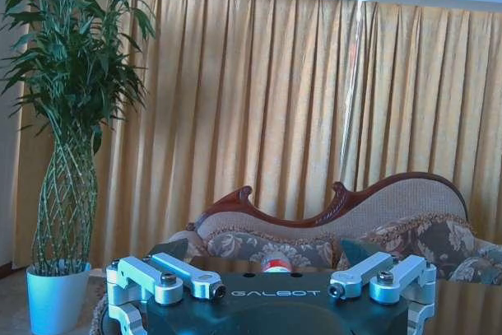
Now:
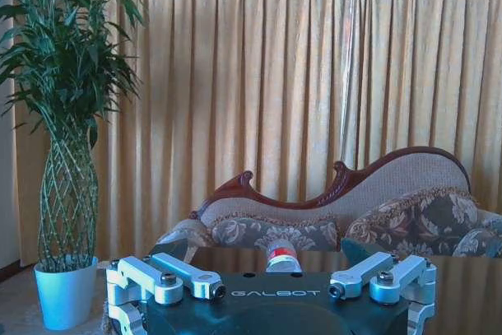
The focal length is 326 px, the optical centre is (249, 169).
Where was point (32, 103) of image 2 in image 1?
[40, 106]
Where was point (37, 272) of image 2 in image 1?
[29, 275]
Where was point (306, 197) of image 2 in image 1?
[304, 216]
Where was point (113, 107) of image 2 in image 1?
[119, 115]
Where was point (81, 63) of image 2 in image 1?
[91, 71]
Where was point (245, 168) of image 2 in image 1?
[245, 183]
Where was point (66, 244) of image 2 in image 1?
[60, 248]
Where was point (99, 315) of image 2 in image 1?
[87, 323]
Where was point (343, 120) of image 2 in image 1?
[344, 142]
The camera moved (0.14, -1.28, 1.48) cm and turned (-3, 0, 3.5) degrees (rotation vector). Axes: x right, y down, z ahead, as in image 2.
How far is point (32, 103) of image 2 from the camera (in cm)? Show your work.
Same point in image 1: (40, 106)
Lens distortion: small
Corrected for the turn = (40, 106) rotated by (3, 0, -3.5) degrees = (34, 101)
Shift in x = 34 − 32 = 2 px, too small to triangulate
Depth by eye ≈ 178.6 cm
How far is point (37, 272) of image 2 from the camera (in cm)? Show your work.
Same point in image 1: (29, 275)
Lens distortion: small
Corrected for the turn = (29, 275) rotated by (3, 0, -3.5) degrees = (39, 269)
Shift in y = 269 − 272 = -3 px, too small to triangulate
Depth by eye ≈ 174.8 cm
